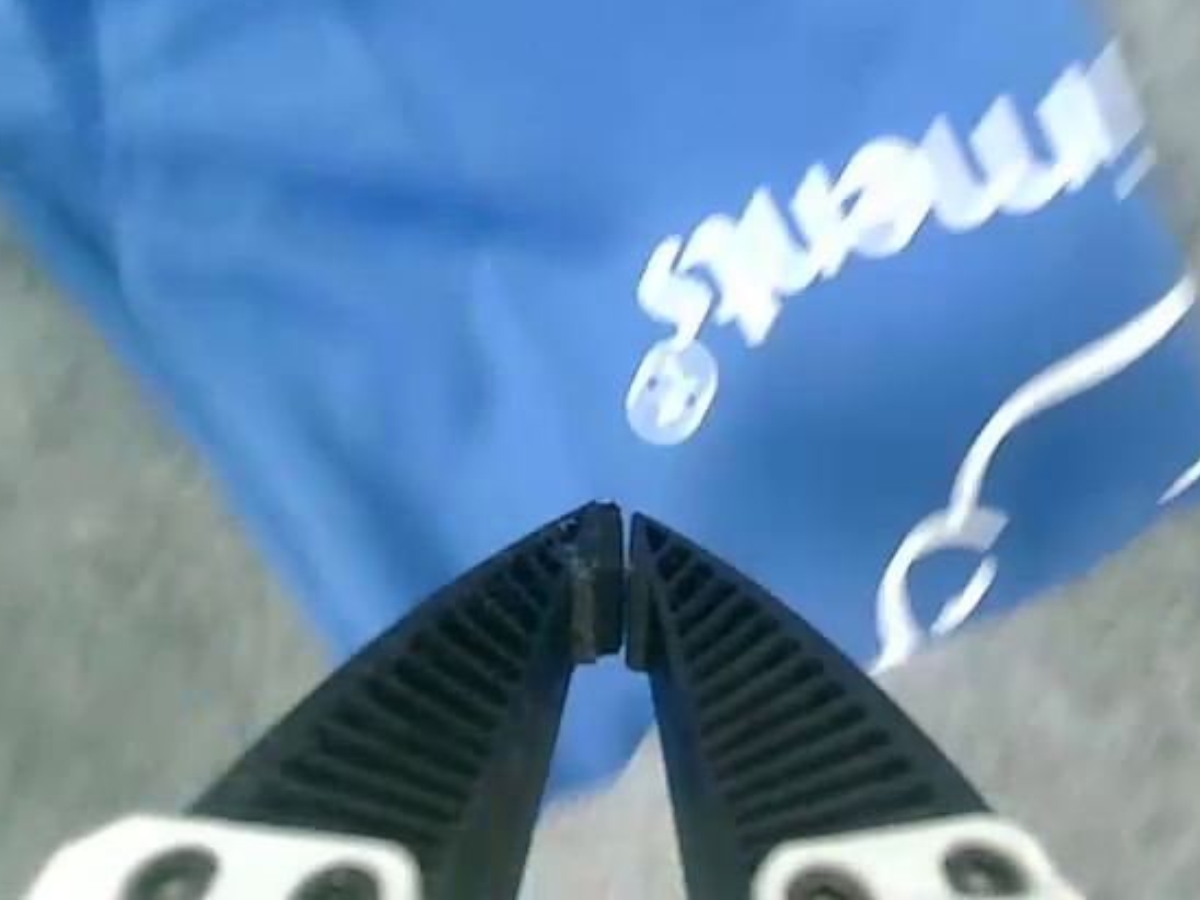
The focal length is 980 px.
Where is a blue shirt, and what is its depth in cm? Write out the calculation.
Location: (513, 178)
Endpoints: (42, 262), (1181, 262)
Span in pixels = 1181 - 42 = 1139 px
Real span ≈ 18.6 cm
Depth = focal length × real span / span in pixels = 980 × 18.6 / 1139 = 16.0 cm
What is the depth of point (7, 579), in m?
0.183
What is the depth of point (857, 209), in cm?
15.9
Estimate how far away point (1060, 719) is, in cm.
19.7
